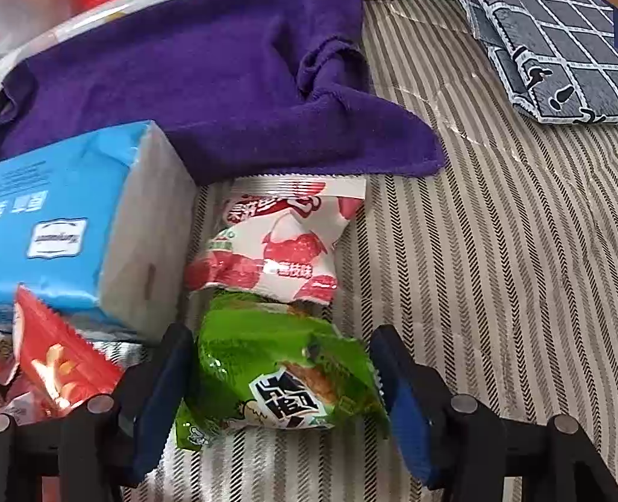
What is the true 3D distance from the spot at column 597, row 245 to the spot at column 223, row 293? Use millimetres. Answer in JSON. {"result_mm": 178}
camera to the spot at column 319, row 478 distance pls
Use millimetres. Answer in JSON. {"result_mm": 116}
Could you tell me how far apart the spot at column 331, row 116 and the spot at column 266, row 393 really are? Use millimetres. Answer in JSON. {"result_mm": 117}
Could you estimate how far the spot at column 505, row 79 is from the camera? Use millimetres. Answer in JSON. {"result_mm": 197}
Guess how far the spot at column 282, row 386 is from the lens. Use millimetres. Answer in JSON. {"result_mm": 98}
